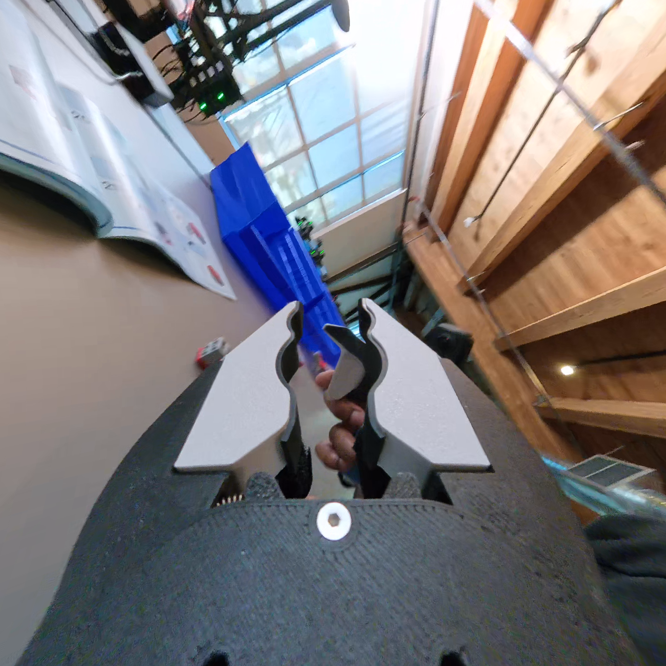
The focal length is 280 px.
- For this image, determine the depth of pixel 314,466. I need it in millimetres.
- around 344 millimetres
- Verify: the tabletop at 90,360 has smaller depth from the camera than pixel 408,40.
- yes
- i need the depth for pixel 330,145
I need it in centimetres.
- around 341.1 centimetres
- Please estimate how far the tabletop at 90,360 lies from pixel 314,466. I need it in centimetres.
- around 27.9 centimetres
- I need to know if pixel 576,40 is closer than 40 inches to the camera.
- no
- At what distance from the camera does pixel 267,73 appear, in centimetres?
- around 246.2 centimetres
